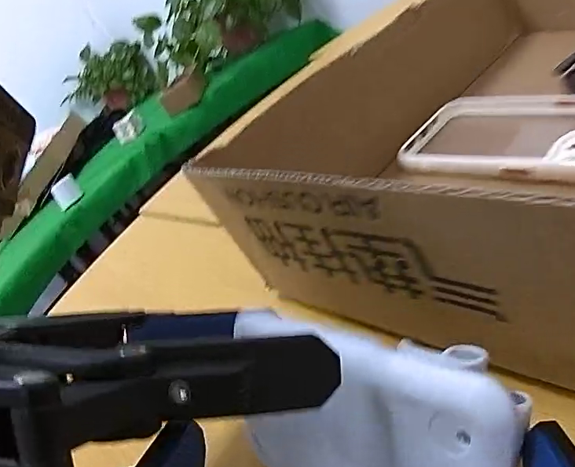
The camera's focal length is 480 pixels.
What's the length of the vector from the surface at [265, 154] to the surface at [196, 64]?

105.4 cm

The surface at [104, 94] or the surface at [283, 322], which one's closer?

the surface at [283, 322]

From where this photo was taken, how far away is the surface at [196, 64]?

120.8 cm

Taking depth into account, what's the distance between the surface at [130, 318] and the surface at [515, 435]?

13.5 cm

